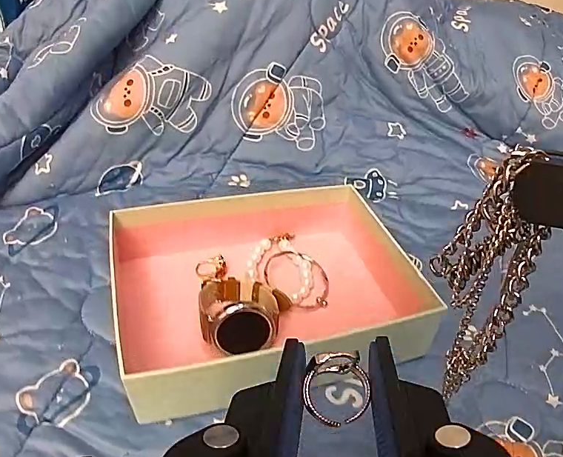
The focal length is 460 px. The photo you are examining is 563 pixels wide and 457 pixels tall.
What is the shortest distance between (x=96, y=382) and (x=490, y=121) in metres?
0.530

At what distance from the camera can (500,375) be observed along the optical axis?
292 mm

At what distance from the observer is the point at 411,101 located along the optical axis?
0.524 metres

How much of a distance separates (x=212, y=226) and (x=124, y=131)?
139 mm

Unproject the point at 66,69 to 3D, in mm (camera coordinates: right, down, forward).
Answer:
(-207, -147, 378)

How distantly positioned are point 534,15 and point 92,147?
0.689m

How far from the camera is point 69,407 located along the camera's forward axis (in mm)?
238

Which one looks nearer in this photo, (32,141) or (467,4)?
(32,141)

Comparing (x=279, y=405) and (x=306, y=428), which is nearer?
(x=279, y=405)

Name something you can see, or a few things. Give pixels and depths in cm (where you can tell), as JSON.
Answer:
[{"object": "silver ring", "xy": [338, 390]}, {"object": "watch", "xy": [234, 320], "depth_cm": 27.4}]

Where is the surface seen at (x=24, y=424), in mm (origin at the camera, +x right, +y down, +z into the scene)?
(-156, 113, 220)

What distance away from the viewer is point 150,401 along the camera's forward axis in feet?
0.752

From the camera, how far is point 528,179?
111 millimetres

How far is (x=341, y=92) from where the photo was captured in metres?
0.493

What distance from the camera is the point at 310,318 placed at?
12.67 inches

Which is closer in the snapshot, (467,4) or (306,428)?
(306,428)

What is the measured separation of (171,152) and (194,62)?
0.091 meters

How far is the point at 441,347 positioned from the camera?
1.009 feet
